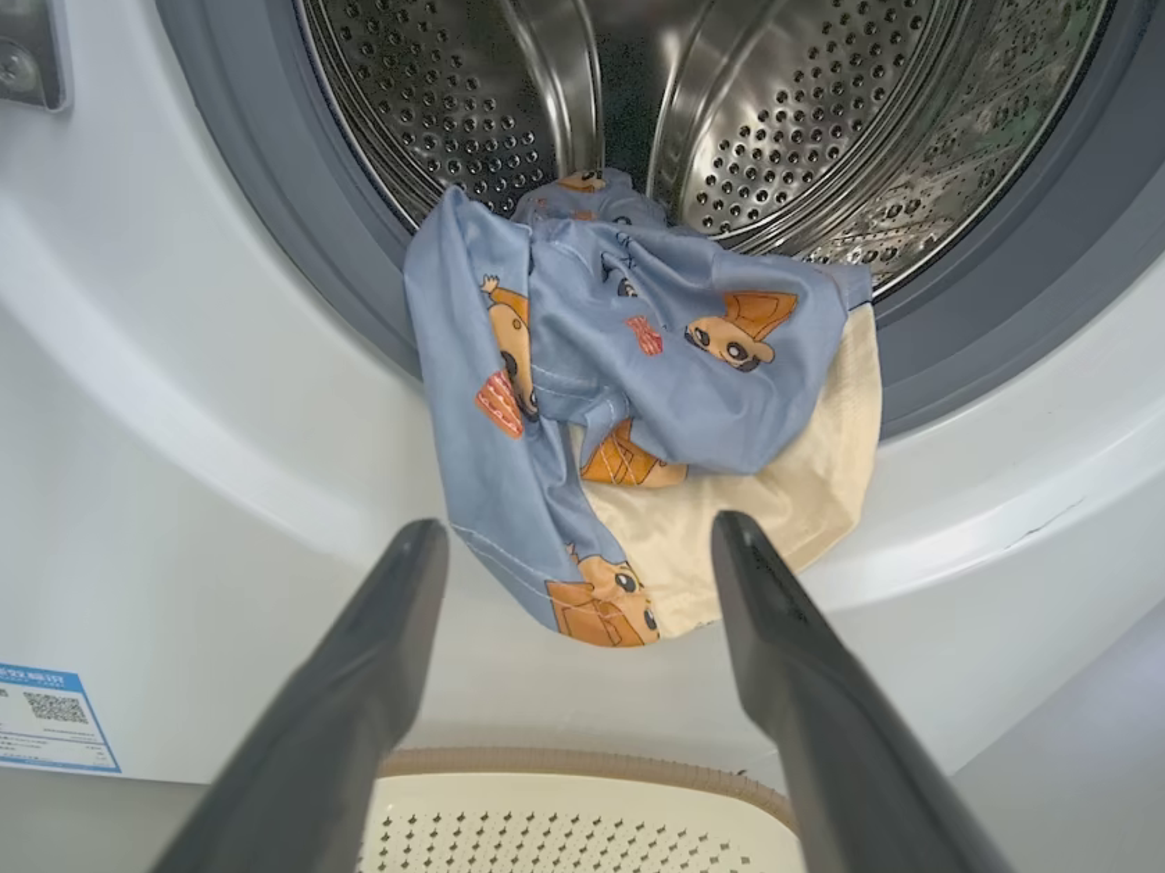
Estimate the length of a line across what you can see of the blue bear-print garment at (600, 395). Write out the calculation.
Physical size: about 12.8 cm
Edge pixels: (409, 302), (756, 471)
Size in pixels = sqrt((756 - 409)^2 + (471 - 302)^2) = 386 px
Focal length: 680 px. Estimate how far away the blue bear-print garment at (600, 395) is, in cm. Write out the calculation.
Depth = focal length * physical size / size in pixels = 680 * 12.8 / 386 = 22.5 cm
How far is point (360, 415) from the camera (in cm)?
25.4
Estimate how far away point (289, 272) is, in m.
0.216
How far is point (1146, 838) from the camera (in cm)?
54.1
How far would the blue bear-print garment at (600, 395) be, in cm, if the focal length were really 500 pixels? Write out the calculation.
Depth = focal length * physical size / size in pixels = 500 * 12.8 / 386 = 16.6 cm
